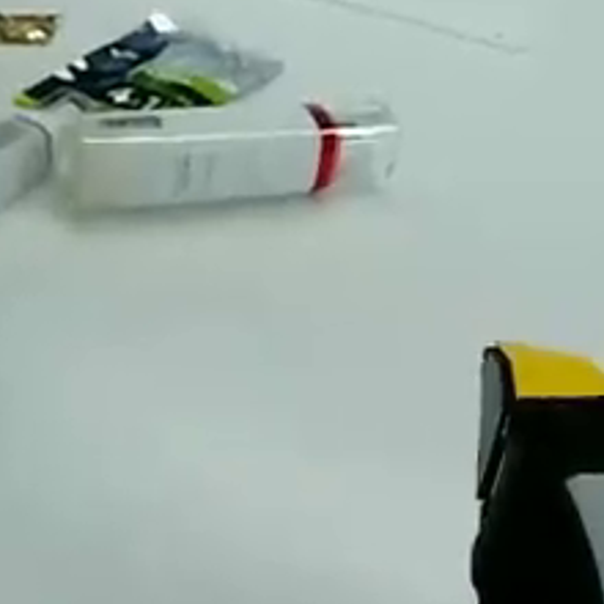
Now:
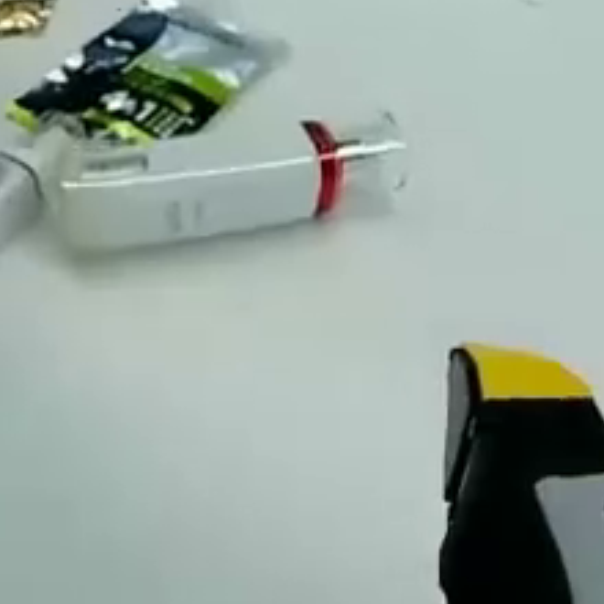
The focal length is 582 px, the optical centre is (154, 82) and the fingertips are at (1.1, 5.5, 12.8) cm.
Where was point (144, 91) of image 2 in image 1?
[148, 89]
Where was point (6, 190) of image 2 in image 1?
[21, 145]
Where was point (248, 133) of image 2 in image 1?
[253, 110]
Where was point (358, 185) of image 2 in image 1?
[352, 167]
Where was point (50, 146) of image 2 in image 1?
[61, 119]
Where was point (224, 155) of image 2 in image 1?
[233, 124]
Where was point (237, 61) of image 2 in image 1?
[236, 74]
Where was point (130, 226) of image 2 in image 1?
[141, 182]
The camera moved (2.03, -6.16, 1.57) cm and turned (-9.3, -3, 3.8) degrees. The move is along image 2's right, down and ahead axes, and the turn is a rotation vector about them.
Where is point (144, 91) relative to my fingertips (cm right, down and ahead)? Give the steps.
In image 1: (148, 89)
Lens distortion: small
Corrected for the turn = (148, 89) rotated by (9.3, 3, -3.8) degrees = (176, -7)
Shift in y = -7 − 91 = -98 px
Pixels from centre = -7 − 82 = -89 px
Depth = (focal length × move down − pixels from centre × move ahead) / shift = (582 × (-6.16) − (-89) × 1.57) / (-98) = (-3585.12 − (-139.73)) / (-98) = -3445.39 / (-98) = 35.2 cm
Right of the camera = (x − centre x) × depth / focal length = (144 − 154) × 35.2 / 582 = -0.6 cm
Down from the camera = (y − centre y) × depth / focal length = (91 − 82) × 35.2 / 582 = 0.5 cm
From the fingertips = (right, down, depth) − fingertips = (-0.6, 0.5, 35.2) − (1.1, 5.5, 12.8) = (-1.7, -5.0, 22.4) cm
Is that point where the fingertips would close? no
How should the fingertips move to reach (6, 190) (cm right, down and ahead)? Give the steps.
In image 1: (21, 145)
Lens distortion: small
Corrected for the turn = (21, 145) rotated by (9.3, 3, -3.8) degrees = (55, 58)
Shift in y = 58 − 190 = -132 px
Pixels from centre = 58 − 82 = -24 px
Depth = (focal length × move down − pixels from centre × move ahead) / shift = (582 × (-6.16) − (-24) × 1.57) / (-132) = (-3585.12 − (-37.68)) / (-132) = -3547.44 / (-132) = 26.9 cm
Right of the camera ≈ -7.1 cm
Down from the camera ≈ 5.2 cm
From the fingertips = (right, down, depth) − fingertips = (-7.1, 5.2, 26.9) − (1.1, 5.5, 12.8) = (-8.2, -0.3, 14.1) cm
Is that point where the fingertips would close? no
